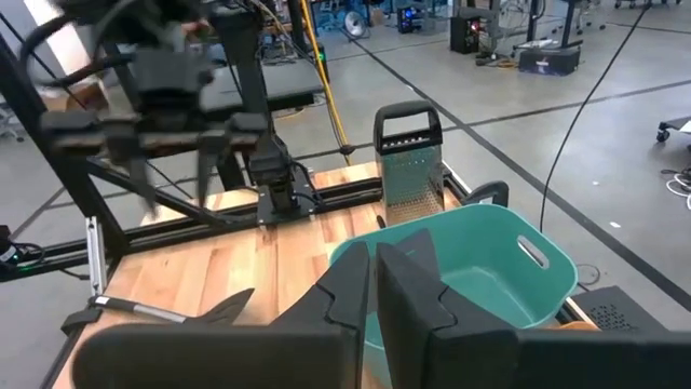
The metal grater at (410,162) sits 60.8 centimeters from the camera.
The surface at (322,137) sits 330.8 centimeters from the camera.
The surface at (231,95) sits 115.5 centimeters from the camera.
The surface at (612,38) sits 464.0 centimeters from the camera.
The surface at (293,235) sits 72.0 centimeters from the camera.
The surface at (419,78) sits 441.6 centimeters from the camera.
